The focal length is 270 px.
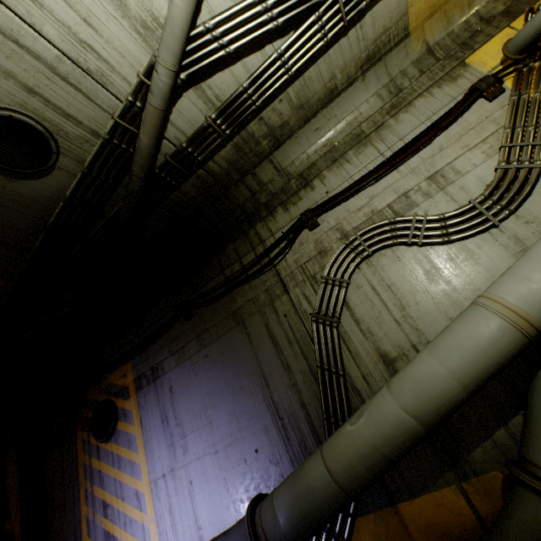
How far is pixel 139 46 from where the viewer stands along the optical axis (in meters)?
3.03

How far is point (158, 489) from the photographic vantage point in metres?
4.71

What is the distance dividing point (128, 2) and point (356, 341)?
15.3ft

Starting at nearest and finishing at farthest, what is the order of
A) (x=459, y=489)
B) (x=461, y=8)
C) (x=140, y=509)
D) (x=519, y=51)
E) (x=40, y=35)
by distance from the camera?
(x=40, y=35), (x=459, y=489), (x=519, y=51), (x=461, y=8), (x=140, y=509)

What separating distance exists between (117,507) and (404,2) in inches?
374

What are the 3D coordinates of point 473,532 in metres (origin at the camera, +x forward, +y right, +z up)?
(2.75, 2.07, -2.66)

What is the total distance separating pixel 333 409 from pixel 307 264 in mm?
2149

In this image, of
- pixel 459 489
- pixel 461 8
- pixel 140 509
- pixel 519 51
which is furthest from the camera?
pixel 140 509

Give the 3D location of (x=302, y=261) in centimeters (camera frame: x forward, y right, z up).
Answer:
(452, 53, 15)

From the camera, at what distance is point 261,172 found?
16.8 ft

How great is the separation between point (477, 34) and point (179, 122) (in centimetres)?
466

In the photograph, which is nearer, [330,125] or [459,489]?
[459,489]

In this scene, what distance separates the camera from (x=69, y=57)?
288 centimetres

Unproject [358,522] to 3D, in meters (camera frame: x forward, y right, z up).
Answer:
(3.23, 1.05, -3.01)

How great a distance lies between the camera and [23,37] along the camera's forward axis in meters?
2.64

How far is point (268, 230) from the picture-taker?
16.5ft

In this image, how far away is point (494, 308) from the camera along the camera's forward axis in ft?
7.19

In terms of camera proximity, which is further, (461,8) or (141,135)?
(461,8)

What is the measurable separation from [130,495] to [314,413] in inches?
158

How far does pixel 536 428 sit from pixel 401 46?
17.1ft

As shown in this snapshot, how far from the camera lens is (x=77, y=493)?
5652 millimetres

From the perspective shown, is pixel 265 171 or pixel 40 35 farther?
pixel 265 171

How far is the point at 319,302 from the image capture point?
4.11 metres
